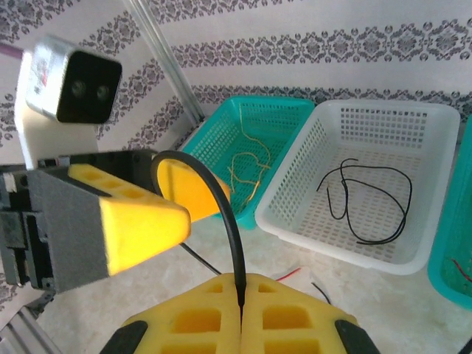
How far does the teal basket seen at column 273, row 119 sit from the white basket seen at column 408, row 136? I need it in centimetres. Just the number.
31.5
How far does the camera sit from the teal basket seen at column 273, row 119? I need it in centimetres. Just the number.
75.7
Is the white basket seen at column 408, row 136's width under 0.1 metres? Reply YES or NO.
NO
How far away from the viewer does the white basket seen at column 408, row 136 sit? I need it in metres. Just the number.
0.581
